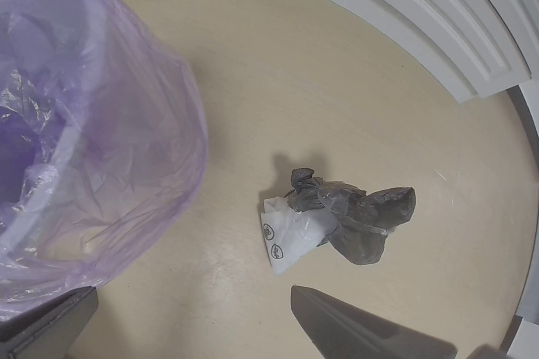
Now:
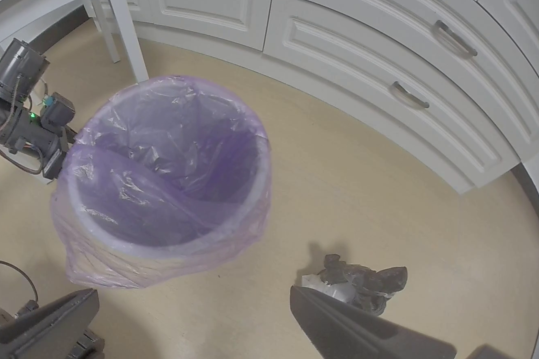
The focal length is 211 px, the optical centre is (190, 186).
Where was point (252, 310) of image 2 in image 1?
[205, 247]
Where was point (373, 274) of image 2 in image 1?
[362, 197]
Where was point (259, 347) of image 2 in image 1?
[221, 291]
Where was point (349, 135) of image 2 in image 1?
[321, 17]
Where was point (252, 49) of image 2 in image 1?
out of view
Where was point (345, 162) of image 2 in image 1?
[317, 50]
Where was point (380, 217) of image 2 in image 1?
[367, 119]
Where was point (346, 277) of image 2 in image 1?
[323, 201]
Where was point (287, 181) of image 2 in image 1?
[238, 76]
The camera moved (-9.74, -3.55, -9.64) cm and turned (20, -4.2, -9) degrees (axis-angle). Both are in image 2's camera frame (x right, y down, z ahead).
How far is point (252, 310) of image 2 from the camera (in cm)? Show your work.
In image 1: (205, 247)
Lens distortion: too large to triangulate
Depth ≈ 36.3 cm
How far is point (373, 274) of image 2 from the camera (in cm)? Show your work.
In image 1: (362, 197)
Lens distortion: too large to triangulate
Depth ≈ 25.1 cm
